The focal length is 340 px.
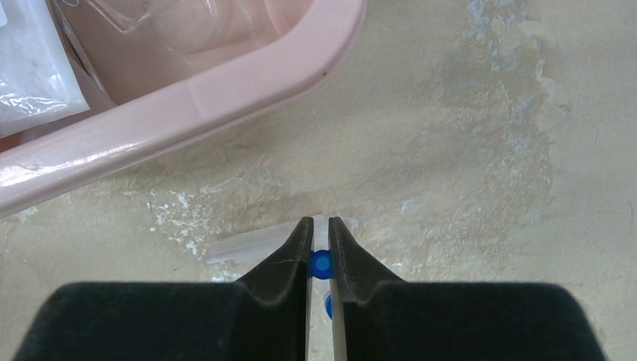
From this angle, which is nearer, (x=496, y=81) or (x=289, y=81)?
(x=289, y=81)

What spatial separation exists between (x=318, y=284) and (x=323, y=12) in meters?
0.193

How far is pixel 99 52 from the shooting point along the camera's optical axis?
0.696 feet

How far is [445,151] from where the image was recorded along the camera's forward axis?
23.5cm

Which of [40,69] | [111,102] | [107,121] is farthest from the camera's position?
[111,102]

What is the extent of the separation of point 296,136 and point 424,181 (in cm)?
9.3

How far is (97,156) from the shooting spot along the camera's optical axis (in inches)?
3.17

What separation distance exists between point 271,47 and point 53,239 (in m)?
0.225

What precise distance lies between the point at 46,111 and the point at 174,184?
81 millimetres

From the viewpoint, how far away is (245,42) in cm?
21.7

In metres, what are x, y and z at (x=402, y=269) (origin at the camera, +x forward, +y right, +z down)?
(0.240, 0.060, 0.064)

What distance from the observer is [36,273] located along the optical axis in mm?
223

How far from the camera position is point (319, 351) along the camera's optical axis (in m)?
0.241

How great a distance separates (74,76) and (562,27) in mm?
298

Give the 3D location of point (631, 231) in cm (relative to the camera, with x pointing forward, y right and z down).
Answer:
(25.0, 23.8, 3.9)

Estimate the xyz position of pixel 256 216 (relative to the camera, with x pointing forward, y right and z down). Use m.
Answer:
(0.230, -0.041, 0.024)

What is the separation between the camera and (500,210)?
242 mm

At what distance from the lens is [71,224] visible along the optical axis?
8.72 inches

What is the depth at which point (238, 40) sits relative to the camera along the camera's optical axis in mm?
217

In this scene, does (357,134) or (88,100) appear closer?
(88,100)

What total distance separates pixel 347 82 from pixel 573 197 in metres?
0.186

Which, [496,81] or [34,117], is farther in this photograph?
[496,81]

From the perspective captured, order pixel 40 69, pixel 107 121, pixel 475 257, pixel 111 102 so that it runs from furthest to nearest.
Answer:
1. pixel 475 257
2. pixel 111 102
3. pixel 40 69
4. pixel 107 121
